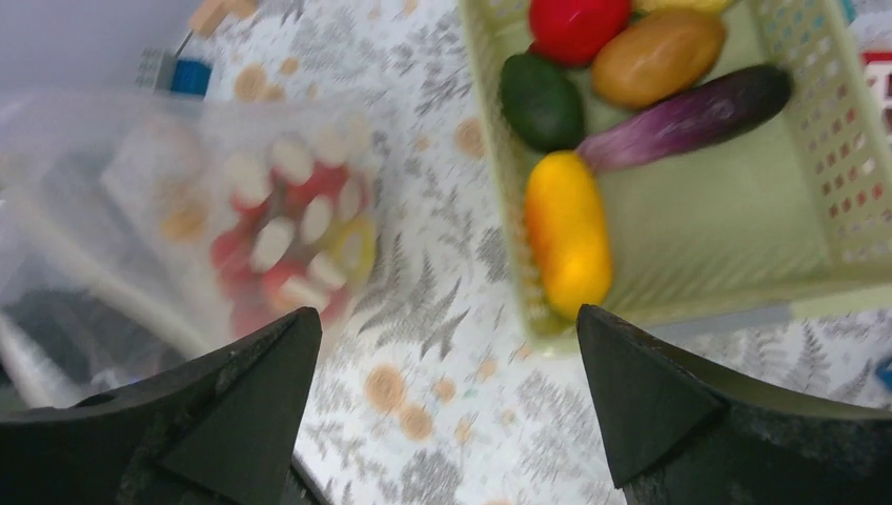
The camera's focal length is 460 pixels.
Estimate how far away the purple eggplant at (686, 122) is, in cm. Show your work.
Actual size ≈ 4.0 cm
Opposite edges: (675, 95), (697, 148)
Apparent size = sqrt((697 - 675)^2 + (148 - 95)^2) = 57 px
Distance = focal length * actual size / apparent size = 460 * 4.0 / 57 = 32.3 cm
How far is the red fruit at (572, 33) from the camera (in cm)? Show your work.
Actual size ≈ 6.0 cm
Opposite edges: (532, 33), (616, 33)
Apparent size = 616 - 532 = 84 px
Distance = focal length * actual size / apparent size = 460 * 6.0 / 84 = 32.9 cm
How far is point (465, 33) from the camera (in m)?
0.321
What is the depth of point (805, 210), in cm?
30.8
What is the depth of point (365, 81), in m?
0.450
